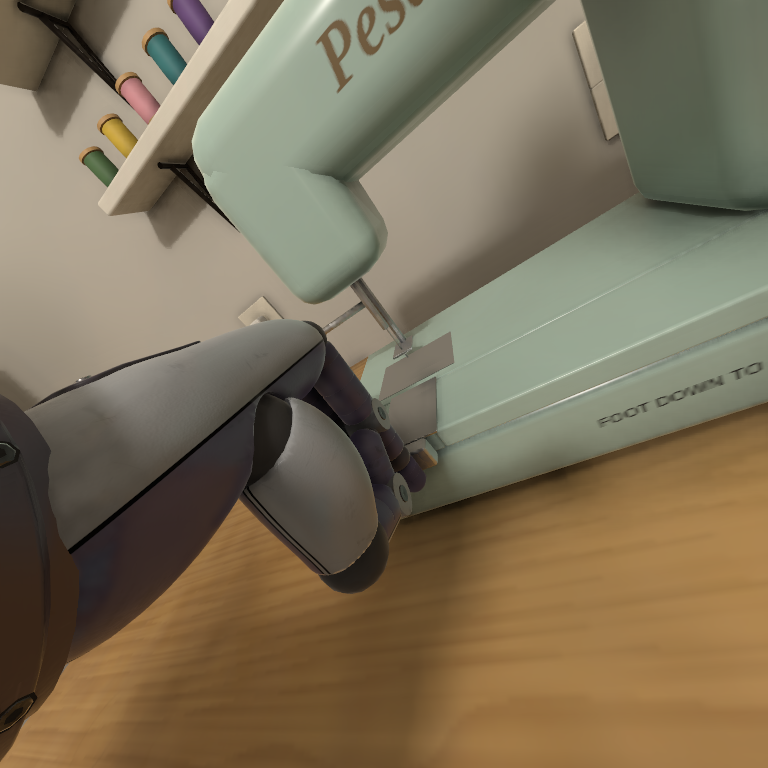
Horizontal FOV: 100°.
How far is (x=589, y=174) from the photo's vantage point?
41.9cm

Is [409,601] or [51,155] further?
[51,155]

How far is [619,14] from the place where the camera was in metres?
0.163

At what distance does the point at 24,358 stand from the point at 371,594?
0.981 metres

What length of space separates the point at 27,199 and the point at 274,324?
74.9 centimetres

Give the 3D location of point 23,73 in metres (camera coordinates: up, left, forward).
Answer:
(0.403, 0.467, 0.412)

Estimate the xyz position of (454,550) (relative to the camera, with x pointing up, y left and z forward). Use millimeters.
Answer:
(-105, -45, 201)

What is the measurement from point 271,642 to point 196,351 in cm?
25.7

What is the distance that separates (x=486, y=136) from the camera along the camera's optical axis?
0.411m

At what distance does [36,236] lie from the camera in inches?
22.09

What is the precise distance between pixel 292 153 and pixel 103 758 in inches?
18.22

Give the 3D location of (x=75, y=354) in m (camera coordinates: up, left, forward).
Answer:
(0.065, 0.680, 0.701)

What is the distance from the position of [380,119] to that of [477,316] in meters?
0.152

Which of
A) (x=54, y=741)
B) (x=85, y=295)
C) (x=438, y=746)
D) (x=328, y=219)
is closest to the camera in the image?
(x=438, y=746)

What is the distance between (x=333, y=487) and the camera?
84mm

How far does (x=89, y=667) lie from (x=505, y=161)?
80.9 centimetres

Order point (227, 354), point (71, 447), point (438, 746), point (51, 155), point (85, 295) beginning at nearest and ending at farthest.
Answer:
1. point (71, 447)
2. point (227, 354)
3. point (438, 746)
4. point (51, 155)
5. point (85, 295)

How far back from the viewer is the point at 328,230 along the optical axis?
191 mm

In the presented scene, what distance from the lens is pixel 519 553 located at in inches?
6.92

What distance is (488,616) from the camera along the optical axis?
0.533ft

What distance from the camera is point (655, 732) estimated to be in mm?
107

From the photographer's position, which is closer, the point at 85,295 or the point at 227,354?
the point at 227,354

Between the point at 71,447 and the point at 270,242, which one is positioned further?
the point at 270,242
